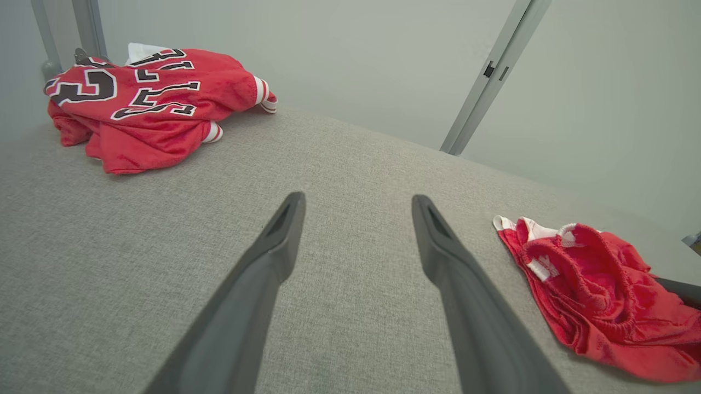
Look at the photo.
depth to the garment at (596, 295): 8.5 inches.
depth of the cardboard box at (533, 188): Can't see any cardboard box.
